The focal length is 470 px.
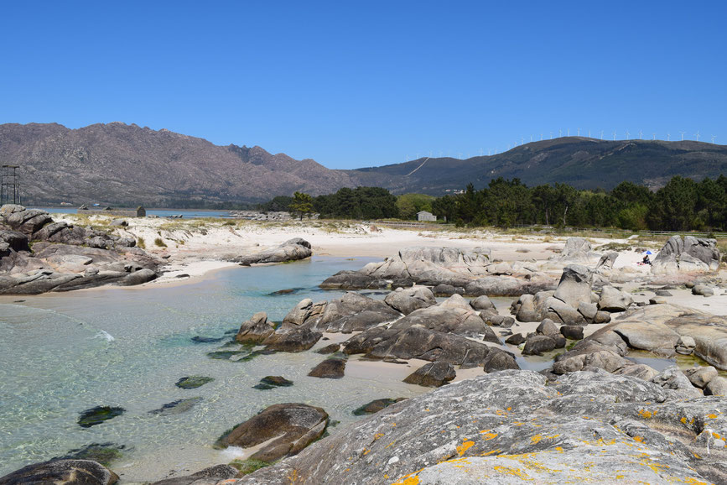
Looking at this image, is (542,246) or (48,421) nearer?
(48,421)

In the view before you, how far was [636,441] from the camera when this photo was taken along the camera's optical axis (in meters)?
4.74

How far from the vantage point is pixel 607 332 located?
57.5 feet

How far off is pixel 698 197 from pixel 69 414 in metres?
83.2

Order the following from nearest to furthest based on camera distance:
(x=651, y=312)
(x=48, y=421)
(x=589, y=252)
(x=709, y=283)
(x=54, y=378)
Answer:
(x=48, y=421) < (x=54, y=378) < (x=651, y=312) < (x=709, y=283) < (x=589, y=252)

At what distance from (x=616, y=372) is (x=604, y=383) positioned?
24.4 ft

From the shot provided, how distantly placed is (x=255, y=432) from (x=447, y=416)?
252 inches

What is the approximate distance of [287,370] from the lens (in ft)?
52.9

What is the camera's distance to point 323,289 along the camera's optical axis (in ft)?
109

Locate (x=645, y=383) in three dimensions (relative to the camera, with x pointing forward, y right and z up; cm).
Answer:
(757, 452, -225)

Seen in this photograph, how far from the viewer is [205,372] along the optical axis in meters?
15.8

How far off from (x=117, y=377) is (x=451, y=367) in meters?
10.8

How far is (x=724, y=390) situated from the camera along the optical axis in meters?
11.2

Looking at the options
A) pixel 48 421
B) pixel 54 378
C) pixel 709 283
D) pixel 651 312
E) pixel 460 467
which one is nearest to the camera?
pixel 460 467

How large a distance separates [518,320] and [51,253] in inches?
1305

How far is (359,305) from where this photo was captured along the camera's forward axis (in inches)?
916

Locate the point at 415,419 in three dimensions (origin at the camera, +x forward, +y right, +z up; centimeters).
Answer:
(639, 70, -240)

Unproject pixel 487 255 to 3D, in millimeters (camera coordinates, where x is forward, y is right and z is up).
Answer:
(43750, 11500, -1204)

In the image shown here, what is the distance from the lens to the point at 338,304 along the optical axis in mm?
23094

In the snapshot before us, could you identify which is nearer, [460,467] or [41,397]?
[460,467]

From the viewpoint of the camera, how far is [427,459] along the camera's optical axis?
16.5 ft

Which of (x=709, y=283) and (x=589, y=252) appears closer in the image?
(x=709, y=283)

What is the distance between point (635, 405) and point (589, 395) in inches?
22.6
